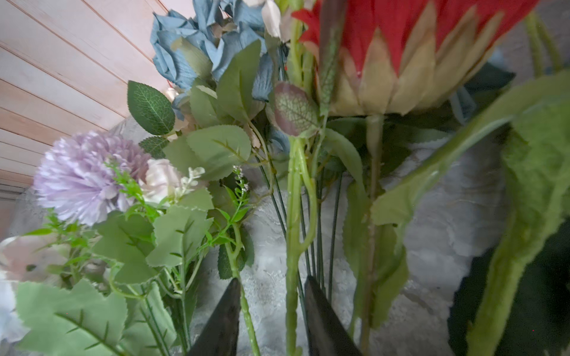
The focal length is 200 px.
[request] Between the spot at (158,63) and the spot at (453,277), how far is it, in inches? Round it.
[reply] 10
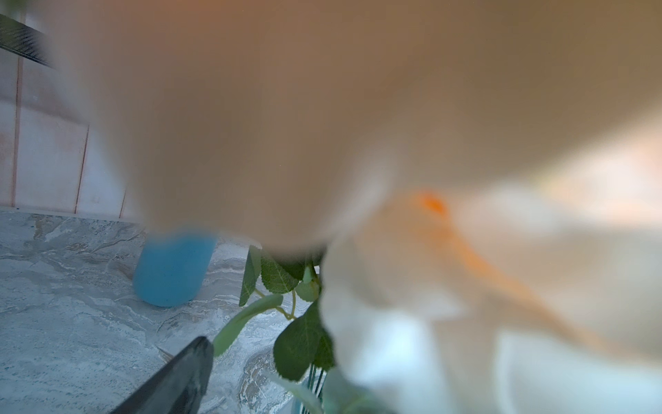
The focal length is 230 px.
[request] Between the spot at (233,301) and the spot at (498,367), how far is it, in inches? Round it.
[reply] 18
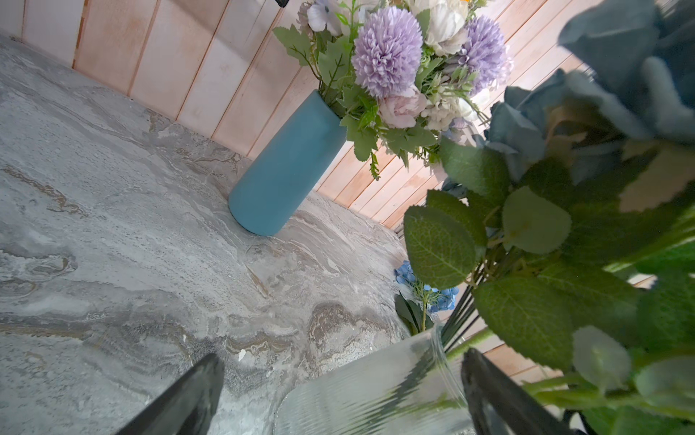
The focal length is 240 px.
[request] Between the spot at (235,359) and the spot at (91,40), how far is it, in inches? Round it.
[reply] 19
